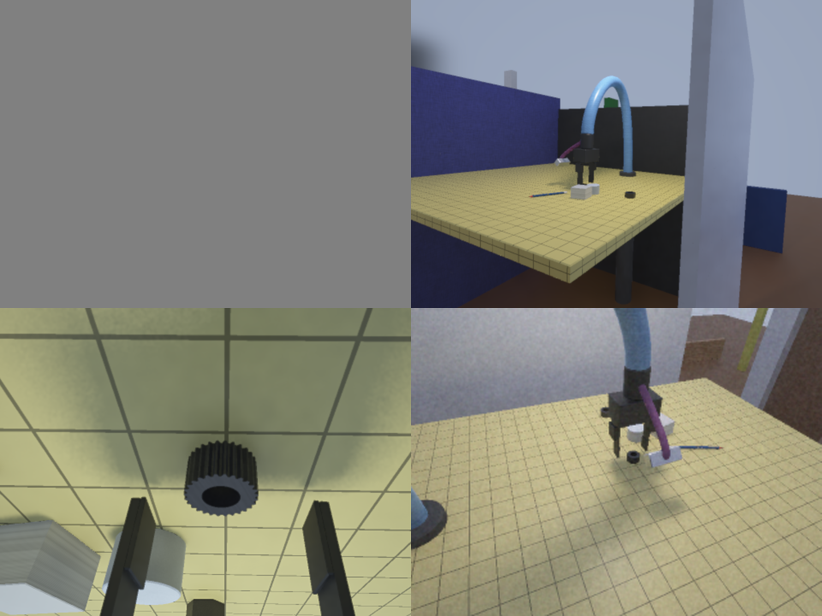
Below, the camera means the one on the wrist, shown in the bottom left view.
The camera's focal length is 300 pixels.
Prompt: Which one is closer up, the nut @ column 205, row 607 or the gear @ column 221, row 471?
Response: The gear.

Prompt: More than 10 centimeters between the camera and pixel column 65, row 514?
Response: Yes.

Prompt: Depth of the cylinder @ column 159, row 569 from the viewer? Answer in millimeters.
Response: About 160 millimeters.

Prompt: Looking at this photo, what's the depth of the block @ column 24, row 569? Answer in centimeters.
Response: About 15.5 centimeters.

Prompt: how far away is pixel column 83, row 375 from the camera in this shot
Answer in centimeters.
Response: About 9.8 centimeters.

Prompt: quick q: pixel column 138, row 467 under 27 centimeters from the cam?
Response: Yes.

